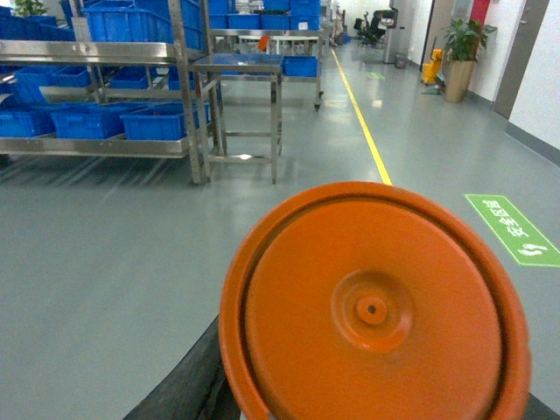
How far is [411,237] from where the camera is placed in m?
0.069

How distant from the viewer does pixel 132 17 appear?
1811 mm

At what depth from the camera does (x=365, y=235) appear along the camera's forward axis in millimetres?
70

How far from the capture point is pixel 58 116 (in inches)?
84.86

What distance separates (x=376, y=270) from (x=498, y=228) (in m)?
2.293

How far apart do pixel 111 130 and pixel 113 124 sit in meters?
0.050

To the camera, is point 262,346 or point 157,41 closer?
point 262,346

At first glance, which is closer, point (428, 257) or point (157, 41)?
point (428, 257)

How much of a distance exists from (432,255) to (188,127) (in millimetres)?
2307

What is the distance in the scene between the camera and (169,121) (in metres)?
2.109

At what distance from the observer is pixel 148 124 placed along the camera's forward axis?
6.968 ft

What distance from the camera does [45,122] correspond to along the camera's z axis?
7.570 ft

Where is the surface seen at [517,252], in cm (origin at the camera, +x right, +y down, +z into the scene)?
(121.2, 17.9, 182.3)

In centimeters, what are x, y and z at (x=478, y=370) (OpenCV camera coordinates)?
(3.6, 2.9, 6.5)

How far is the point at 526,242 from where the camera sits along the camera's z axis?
1898 mm

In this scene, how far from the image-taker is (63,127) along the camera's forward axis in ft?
7.165

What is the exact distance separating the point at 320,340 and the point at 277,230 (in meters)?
0.024

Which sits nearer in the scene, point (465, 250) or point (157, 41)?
point (465, 250)

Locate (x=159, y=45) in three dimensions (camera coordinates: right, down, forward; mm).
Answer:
(-663, -915, 1844)

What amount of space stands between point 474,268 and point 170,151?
7.423 feet

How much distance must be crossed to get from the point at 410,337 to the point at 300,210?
3.3 cm
